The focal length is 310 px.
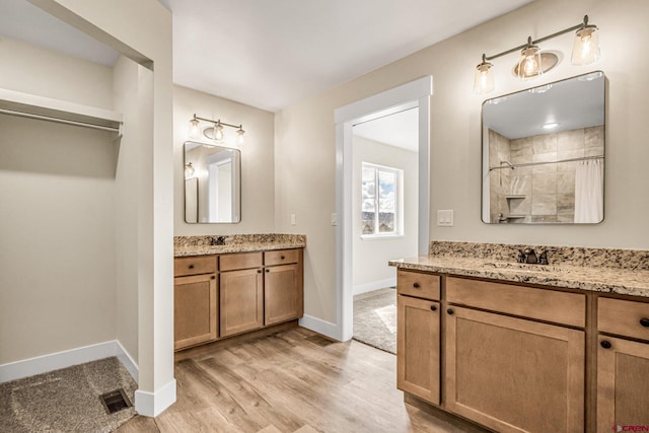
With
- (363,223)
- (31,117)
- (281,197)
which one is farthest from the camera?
(363,223)

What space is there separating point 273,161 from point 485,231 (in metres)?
2.55

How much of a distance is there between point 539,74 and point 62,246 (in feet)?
11.8

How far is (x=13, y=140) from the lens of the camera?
7.48 feet

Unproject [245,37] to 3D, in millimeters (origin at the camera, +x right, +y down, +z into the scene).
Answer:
(-573, -1310, 2285)

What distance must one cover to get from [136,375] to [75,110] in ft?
6.41

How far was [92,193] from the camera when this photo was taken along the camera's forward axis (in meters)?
2.62

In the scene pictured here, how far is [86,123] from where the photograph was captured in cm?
241

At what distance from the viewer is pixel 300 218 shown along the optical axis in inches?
140

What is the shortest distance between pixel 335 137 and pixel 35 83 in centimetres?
242

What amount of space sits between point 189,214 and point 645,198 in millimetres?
3345

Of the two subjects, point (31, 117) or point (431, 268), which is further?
point (31, 117)

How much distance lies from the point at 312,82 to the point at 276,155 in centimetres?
106

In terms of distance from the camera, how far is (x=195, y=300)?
2.64 metres

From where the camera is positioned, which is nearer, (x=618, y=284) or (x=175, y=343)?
(x=618, y=284)

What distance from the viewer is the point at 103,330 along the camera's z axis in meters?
2.68

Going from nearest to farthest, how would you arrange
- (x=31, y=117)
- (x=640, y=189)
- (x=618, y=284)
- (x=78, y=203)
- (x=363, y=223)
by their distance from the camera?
1. (x=618, y=284)
2. (x=640, y=189)
3. (x=31, y=117)
4. (x=78, y=203)
5. (x=363, y=223)

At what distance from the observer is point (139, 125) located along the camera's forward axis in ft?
6.72

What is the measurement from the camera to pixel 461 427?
1757 millimetres

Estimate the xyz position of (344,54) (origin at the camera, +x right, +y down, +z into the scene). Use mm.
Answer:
(161, -1321, 2549)

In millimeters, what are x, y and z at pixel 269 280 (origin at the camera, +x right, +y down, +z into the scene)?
(-557, 644, 3158)

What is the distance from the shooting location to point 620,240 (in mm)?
1645

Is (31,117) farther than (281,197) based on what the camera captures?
No
